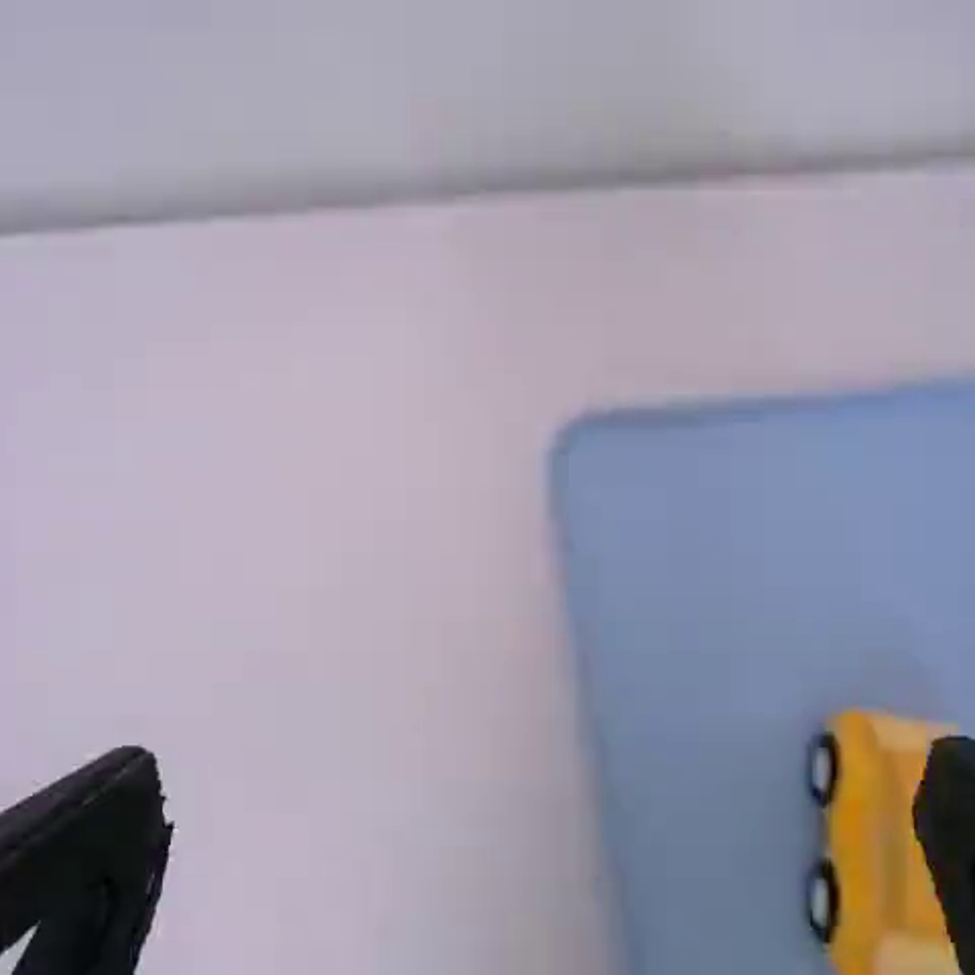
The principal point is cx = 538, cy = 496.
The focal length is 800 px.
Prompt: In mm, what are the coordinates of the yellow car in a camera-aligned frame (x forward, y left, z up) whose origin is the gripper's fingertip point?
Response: [179, -115, -106]

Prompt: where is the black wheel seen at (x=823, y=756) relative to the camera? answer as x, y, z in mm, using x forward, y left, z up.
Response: [323, -116, -106]

